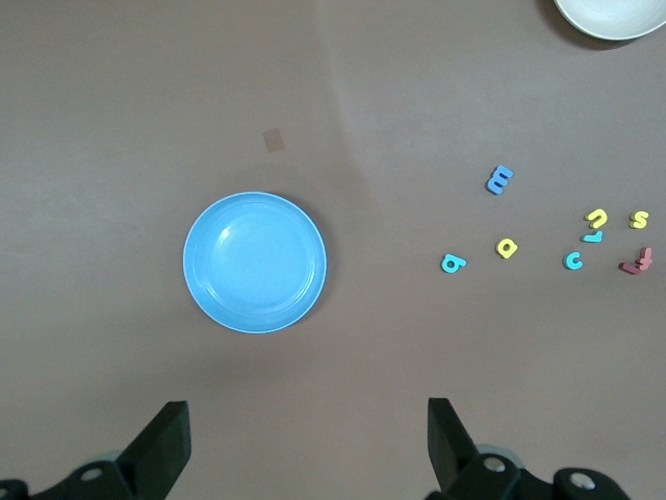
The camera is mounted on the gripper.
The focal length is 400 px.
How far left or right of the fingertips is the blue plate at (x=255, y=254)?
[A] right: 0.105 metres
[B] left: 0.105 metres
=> B
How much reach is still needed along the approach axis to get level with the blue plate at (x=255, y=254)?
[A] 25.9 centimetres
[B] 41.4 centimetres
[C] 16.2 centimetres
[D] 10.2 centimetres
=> B
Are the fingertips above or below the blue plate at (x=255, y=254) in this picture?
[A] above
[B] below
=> B
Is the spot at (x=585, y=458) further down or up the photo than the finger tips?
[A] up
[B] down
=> B
